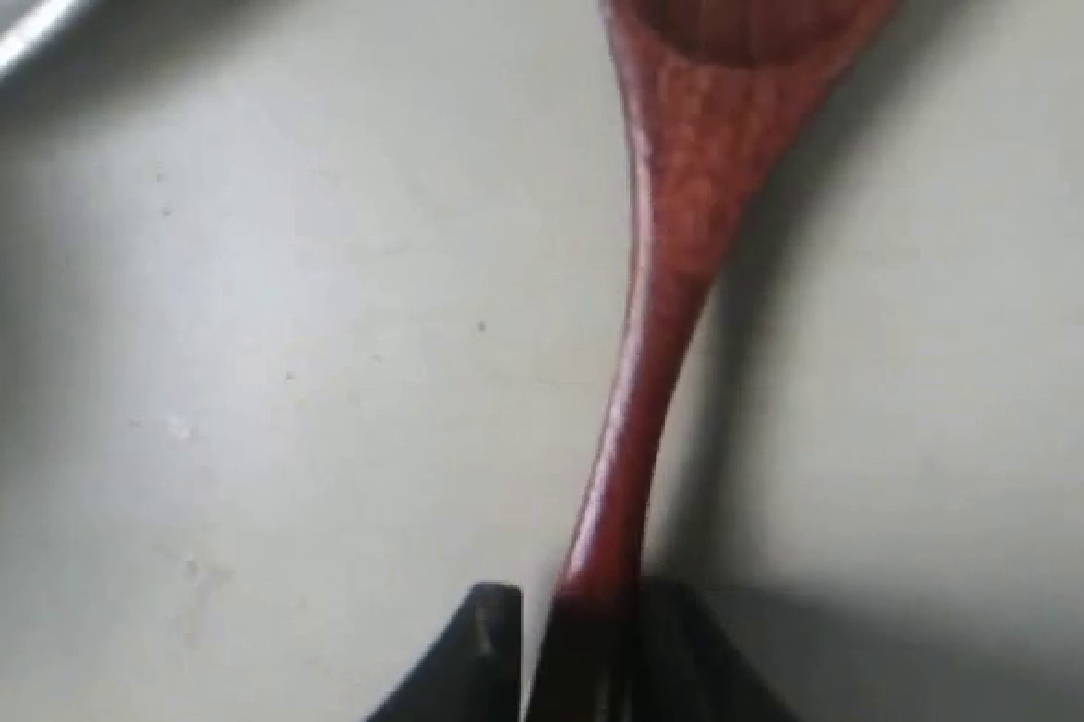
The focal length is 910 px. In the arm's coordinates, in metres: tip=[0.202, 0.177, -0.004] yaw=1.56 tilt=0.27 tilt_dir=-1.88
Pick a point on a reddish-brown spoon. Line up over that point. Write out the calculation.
Reddish-brown spoon: pixel (724, 78)
Spot straight below the gripper: (584, 647)
Offset right in the image ≈ 0.013 m
Offset up in the image ≈ 0.070 m
Image right, in the arm's axes = (cos(yaw), sin(yaw)) = (cos(1.56), sin(1.56)) = (0.011, 1.000)
Image up, in the arm's axes = (-sin(yaw), cos(yaw)) = (-1.000, 0.011)
Move = offset right × image right + offset up × image up = 0.013 × (0.011, 1.000) + 0.070 × (-1.000, 0.011) = (-0.070, 0.014) m
Goal = tip + move = (0.202, 0.177) + (-0.070, 0.014) = (0.132, 0.191) m
Distance to move = √((-0.070)² + 0.014²) = 0.071 m
Lined up already (within 0.02 m)? 0.071 ≥ 0.02, so no
